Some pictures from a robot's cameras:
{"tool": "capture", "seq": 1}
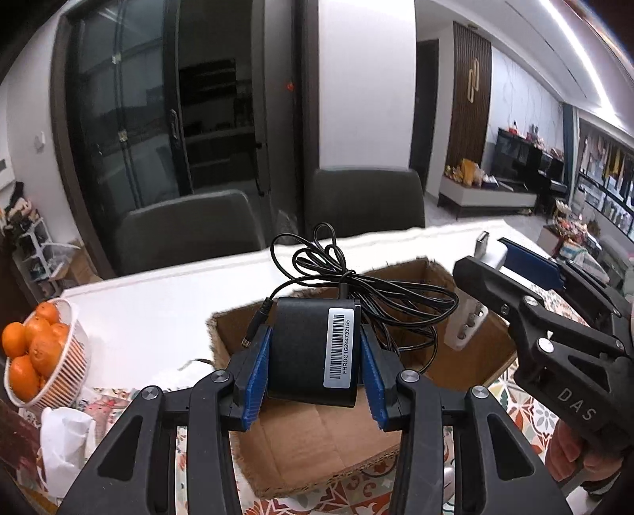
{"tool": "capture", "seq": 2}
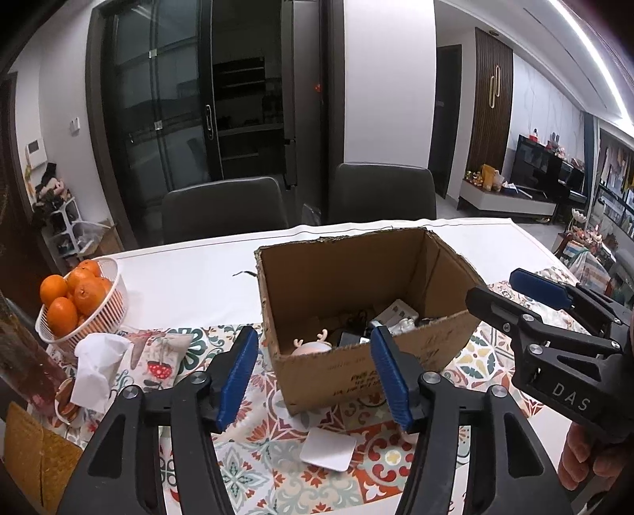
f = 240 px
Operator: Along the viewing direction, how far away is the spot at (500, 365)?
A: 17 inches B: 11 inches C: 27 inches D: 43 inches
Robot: B
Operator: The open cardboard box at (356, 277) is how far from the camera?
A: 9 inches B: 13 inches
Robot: B
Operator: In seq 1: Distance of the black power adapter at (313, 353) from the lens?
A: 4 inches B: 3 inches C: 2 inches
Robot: A
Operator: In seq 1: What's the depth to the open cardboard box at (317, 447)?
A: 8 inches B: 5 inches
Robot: A
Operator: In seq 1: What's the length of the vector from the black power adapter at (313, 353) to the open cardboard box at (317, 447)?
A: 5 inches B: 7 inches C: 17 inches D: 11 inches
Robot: B
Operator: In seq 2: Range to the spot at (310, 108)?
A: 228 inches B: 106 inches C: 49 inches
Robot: C
